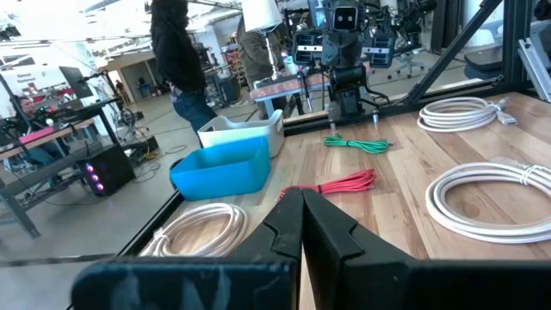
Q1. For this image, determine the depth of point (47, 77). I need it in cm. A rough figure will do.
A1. It's about 356 cm away.

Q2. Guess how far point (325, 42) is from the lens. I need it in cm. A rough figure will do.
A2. It's 53 cm away.

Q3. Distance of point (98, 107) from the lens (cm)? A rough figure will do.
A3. I'd estimate 354 cm.

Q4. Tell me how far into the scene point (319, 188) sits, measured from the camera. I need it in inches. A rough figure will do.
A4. The depth is 19 in.

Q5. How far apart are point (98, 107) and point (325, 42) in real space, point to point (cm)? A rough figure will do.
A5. I'd say 386 cm.

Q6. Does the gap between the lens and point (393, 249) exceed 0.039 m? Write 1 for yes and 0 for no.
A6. 1

